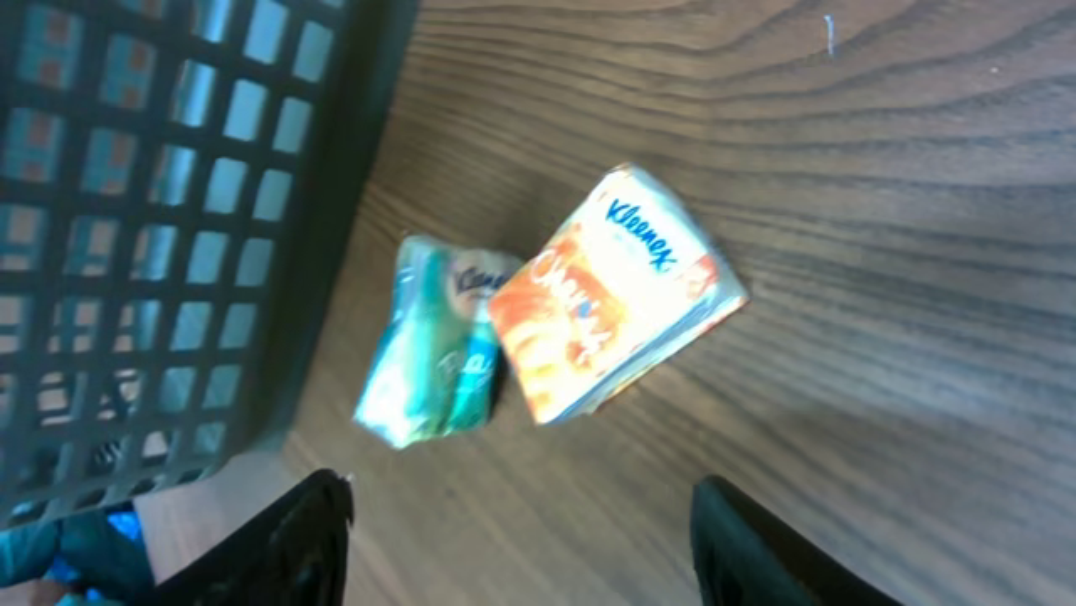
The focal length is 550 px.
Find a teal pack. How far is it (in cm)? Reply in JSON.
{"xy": [432, 362], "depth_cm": 19.3}
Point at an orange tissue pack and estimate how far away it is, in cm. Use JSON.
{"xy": [614, 320], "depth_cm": 16.4}
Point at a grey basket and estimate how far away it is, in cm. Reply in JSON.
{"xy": [168, 219], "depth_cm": 24.1}
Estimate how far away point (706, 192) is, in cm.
17.9
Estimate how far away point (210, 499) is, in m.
0.42
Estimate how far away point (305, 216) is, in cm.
29.3
